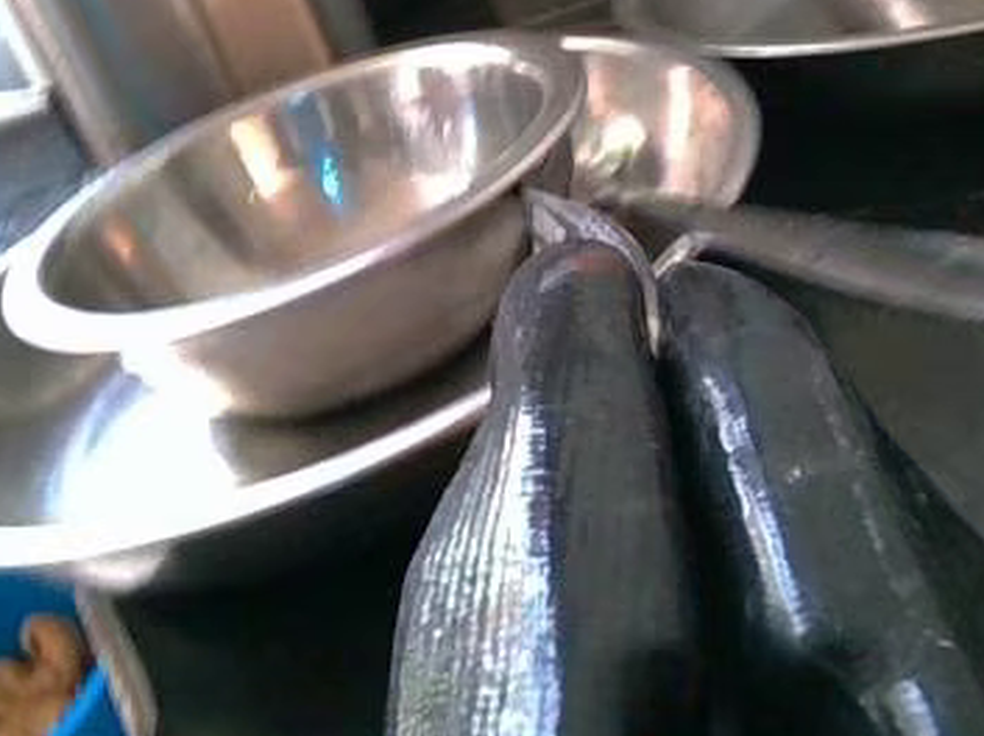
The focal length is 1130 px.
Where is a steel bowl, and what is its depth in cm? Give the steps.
Location: (288, 310)
Edge pixels: (40, 345), (567, 154)
Apparent size = √((567 − 40)² + (345 − 154)²) = 561 px
Physical size ≈ 9.3 cm
Depth = focal length × physical size / apparent size = 1130 × 9.3 / 561 = 18.7 cm
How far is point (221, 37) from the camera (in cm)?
37.5
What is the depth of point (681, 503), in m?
0.065
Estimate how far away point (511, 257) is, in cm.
19.0
